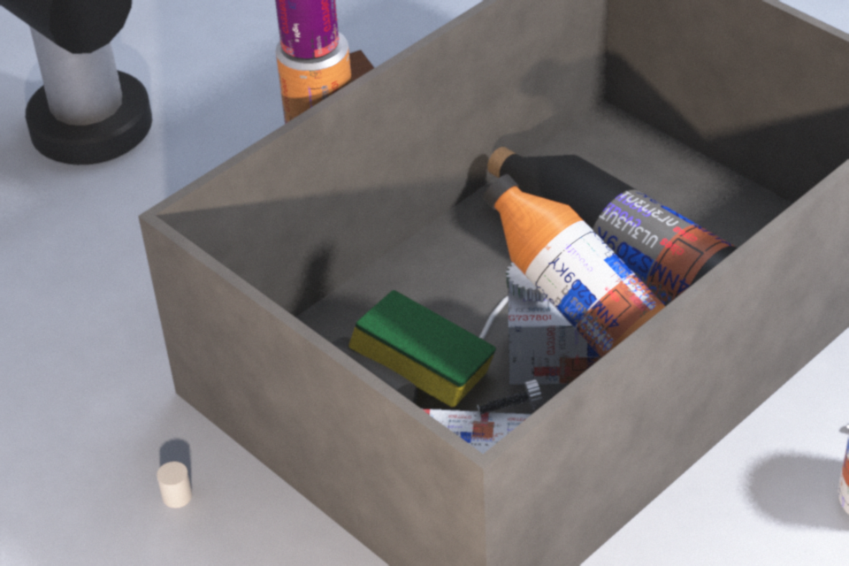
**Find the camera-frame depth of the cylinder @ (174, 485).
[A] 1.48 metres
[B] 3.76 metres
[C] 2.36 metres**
[A] 1.48 metres

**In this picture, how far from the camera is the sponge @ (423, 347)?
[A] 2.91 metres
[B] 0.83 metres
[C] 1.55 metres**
[C] 1.55 metres

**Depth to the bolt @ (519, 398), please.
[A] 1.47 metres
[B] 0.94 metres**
[A] 1.47 metres

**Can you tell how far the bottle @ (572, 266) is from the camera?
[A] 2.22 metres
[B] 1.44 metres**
[B] 1.44 metres

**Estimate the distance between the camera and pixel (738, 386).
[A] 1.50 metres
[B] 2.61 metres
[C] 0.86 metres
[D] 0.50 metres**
[A] 1.50 metres

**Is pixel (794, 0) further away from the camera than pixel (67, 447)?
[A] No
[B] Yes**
[B] Yes

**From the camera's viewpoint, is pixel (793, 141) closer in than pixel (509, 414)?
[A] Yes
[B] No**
[B] No

